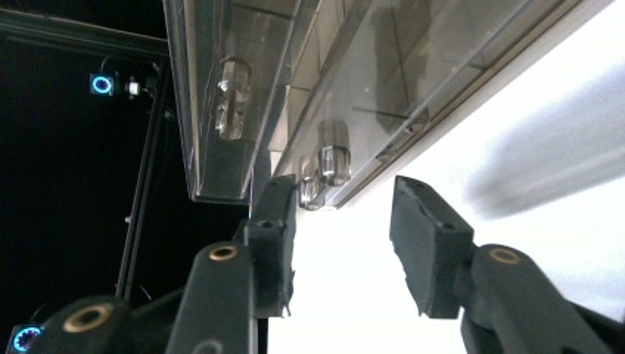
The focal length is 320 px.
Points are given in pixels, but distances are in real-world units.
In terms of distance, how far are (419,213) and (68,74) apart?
1.511 m

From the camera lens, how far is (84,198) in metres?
1.049

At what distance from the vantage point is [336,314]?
0.232m

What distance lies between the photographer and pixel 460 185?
121mm

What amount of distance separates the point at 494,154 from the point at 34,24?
5.405ft

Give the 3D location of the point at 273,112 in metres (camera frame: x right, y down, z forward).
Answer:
(-0.015, -0.026, 0.128)

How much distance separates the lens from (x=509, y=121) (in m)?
0.102

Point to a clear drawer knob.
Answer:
(335, 164)

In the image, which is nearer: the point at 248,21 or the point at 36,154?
the point at 248,21

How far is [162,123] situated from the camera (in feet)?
4.021

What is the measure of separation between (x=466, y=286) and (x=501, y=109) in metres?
0.066

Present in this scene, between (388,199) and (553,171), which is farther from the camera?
(388,199)

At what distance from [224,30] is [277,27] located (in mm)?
15

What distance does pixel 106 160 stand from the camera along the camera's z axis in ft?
3.660

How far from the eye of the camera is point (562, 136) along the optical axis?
0.280 feet

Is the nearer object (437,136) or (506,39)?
(506,39)

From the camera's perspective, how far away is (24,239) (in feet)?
3.155

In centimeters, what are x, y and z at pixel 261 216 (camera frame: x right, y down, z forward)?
(-1.2, 0.9, 7.5)
